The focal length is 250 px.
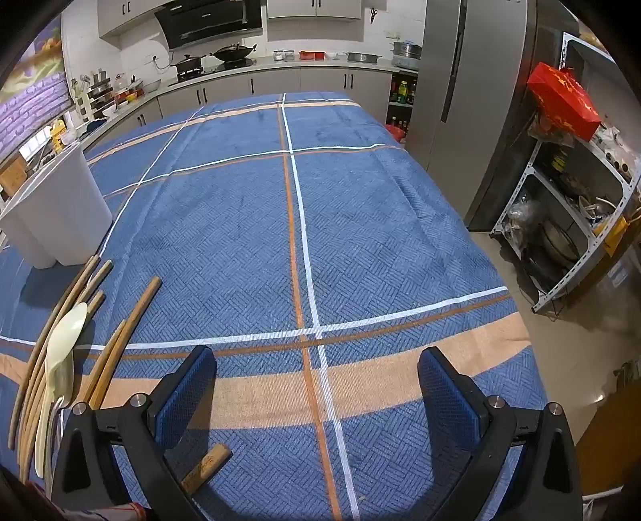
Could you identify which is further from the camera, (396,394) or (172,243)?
(172,243)

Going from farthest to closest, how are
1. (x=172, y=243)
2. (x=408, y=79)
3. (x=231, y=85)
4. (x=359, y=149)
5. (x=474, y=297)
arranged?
1. (x=408, y=79)
2. (x=231, y=85)
3. (x=359, y=149)
4. (x=172, y=243)
5. (x=474, y=297)

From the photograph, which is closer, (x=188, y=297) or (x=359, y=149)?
(x=188, y=297)

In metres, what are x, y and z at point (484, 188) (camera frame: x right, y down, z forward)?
(0.911, -0.483, 1.038)

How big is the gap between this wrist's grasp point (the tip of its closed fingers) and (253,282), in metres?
0.052

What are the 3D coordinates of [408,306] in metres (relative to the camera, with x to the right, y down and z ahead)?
(0.051, 0.016, 0.130)

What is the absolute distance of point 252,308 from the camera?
13.1 centimetres

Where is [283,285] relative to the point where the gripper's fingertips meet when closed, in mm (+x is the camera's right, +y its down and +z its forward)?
(-20, -32, 10)

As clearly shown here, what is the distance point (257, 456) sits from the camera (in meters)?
0.086

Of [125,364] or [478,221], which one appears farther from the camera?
[478,221]

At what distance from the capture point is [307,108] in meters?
0.347

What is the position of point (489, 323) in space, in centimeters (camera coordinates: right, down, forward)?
(10.5, 2.8, 12.1)

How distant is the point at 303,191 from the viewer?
192 mm

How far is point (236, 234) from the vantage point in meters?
0.164

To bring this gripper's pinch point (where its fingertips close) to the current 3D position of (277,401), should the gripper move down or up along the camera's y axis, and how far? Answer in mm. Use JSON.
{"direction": "down", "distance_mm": 21}

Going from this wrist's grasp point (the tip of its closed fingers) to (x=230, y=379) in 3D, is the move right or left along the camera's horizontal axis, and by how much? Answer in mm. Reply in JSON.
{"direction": "left", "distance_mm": 43}

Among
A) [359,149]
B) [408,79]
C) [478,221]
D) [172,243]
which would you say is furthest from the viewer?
[408,79]

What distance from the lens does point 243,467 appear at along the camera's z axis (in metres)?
0.082

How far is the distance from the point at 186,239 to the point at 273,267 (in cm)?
7.5

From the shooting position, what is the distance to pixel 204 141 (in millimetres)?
274

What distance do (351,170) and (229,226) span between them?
122 mm

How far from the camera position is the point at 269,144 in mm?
252

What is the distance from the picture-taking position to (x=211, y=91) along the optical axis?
1.407 meters

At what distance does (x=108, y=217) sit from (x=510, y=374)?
343mm

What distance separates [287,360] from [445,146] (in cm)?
161.9

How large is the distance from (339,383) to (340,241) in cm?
8.9

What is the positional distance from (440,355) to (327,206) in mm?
131
